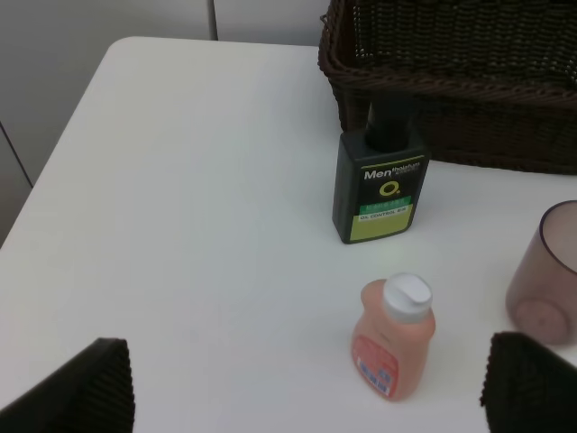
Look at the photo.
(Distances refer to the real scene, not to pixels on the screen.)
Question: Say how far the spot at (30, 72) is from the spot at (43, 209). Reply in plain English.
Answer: The segment joining the spot at (30, 72) and the spot at (43, 209) has a length of 41.3 centimeters.

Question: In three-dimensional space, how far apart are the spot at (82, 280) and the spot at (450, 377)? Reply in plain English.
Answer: The spot at (450, 377) lies at a distance from the spot at (82, 280) of about 33.2 centimeters.

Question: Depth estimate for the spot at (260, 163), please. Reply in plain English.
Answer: From the lens, the spot at (260, 163) is about 60.0 centimeters away.

